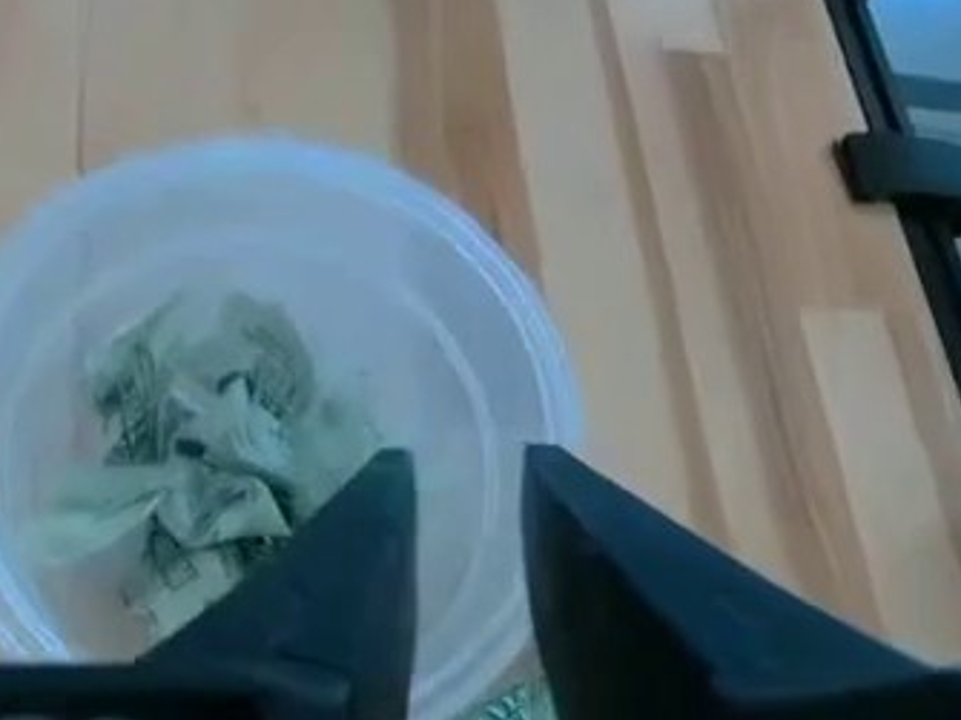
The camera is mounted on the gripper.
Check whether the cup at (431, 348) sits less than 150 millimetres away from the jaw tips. Yes.
